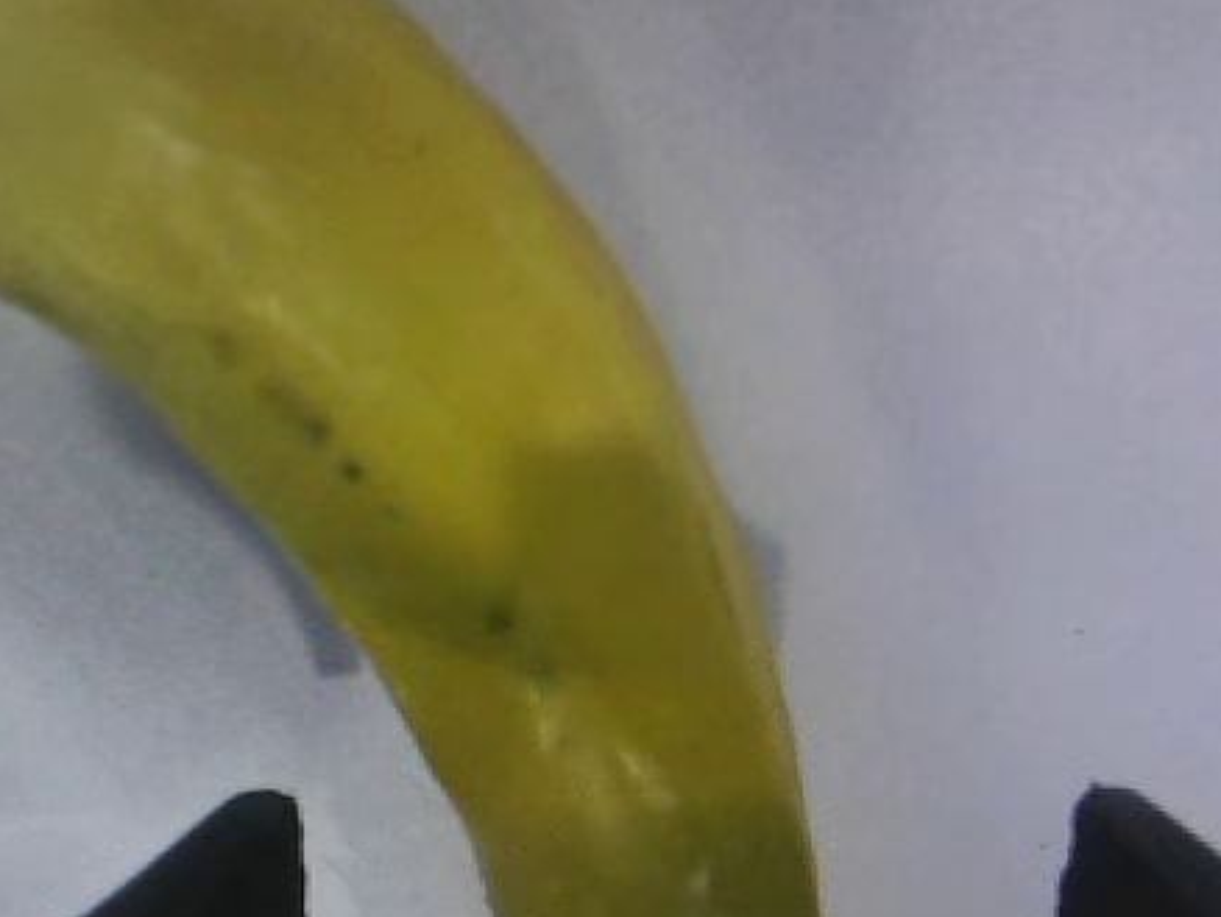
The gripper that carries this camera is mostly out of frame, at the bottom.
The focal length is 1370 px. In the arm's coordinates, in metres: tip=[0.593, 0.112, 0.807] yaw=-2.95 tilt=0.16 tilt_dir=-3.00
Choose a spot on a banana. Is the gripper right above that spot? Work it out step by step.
Banana: at (154, 126)
Spot straight below the gripper: (690, 888)
Offset right in the image ~ -0.035 m
Offset up in the image ~ 0.065 m
Image right, in the arm's axes = (cos(yaw), sin(yaw)) = (cos(-2.95), sin(-2.95)) = (-0.982, -0.190)
Image up, in the arm's axes = (-sin(yaw), cos(yaw)) = (0.190, -0.982)
Move = offset right * image right + offset up * image up = -0.035 * (-0.982, -0.190) + 0.065 * (0.190, -0.982) = (0.047, -0.057) m
New position = tip + move = (0.593, 0.112) + (0.047, -0.057) = (0.640, 0.055) m
Distance to move = sqrt(0.047**2 + (-0.057)**2) = 0.074 m
Lined up (within 0.02 m)? 0.074 >= 0.02, so no
